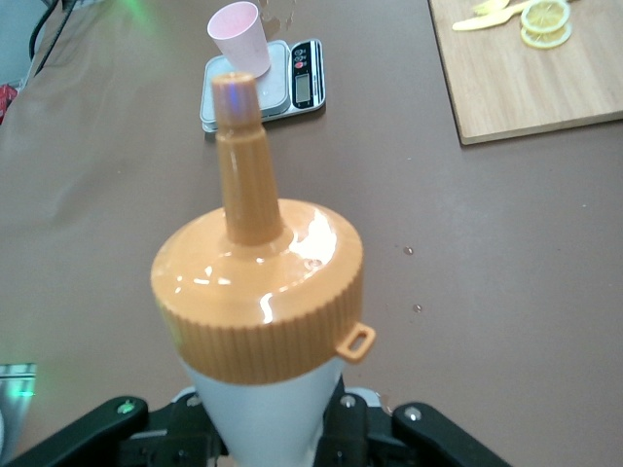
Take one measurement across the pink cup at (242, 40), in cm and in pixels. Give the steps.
True size ≈ 6.6 cm
Edge pixels: (218, 47), (263, 35)
Apparent size = √((263 − 218)² + (47 − 35)²) = 47 px
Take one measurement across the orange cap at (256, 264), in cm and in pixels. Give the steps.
True size ≈ 6.0 cm
Edge pixels: (213, 84), (284, 379)
Apparent size = √((284 − 213)² + (379 − 84)²) = 303 px
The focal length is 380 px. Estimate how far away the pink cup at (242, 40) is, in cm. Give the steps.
Depth = focal length × true size ÷ apparent size = 380 × 6.6 ÷ 47 = 53.4 cm
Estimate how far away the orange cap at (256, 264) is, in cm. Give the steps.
Depth = focal length × true size ÷ apparent size = 380 × 6.0 ÷ 303 = 7.5 cm
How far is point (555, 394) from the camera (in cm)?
35.7
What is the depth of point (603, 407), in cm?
34.4
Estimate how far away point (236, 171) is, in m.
0.074
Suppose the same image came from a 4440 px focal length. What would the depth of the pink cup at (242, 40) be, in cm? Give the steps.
Depth = focal length × true size ÷ apparent size = 4440 × 6.6 ÷ 47 = 623.5 cm
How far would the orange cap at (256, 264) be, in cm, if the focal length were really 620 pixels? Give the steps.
Depth = focal length × true size ÷ apparent size = 620 × 6.0 ÷ 303 = 12.3 cm
